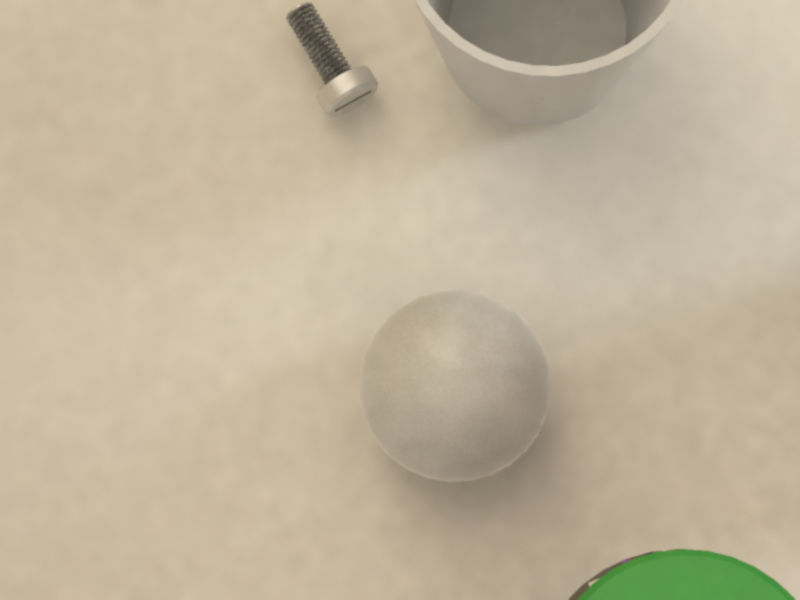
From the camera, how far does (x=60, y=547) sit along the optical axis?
1009mm

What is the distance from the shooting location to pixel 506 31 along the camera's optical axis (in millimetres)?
1045

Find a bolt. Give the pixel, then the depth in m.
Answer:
[331, 64], 1.033 m

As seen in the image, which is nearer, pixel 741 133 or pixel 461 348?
pixel 461 348

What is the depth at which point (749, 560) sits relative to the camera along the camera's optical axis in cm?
100.7

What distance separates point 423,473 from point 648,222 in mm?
114

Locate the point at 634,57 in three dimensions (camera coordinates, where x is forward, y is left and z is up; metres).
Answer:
(0.973, -0.068, 0.070)

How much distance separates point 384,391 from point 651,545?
0.327 ft

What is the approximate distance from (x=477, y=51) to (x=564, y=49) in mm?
94

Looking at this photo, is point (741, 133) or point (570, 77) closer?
point (570, 77)

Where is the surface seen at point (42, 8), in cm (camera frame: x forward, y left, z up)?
(105.2, 11.2, 9.1)

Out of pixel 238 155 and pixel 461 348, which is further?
pixel 238 155

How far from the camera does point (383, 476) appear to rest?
39.93 inches

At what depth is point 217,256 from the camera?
103.2cm

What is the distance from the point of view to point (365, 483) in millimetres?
1014

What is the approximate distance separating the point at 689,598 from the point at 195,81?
0.265 meters

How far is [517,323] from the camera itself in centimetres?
98.0

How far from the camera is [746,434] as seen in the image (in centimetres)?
101.7
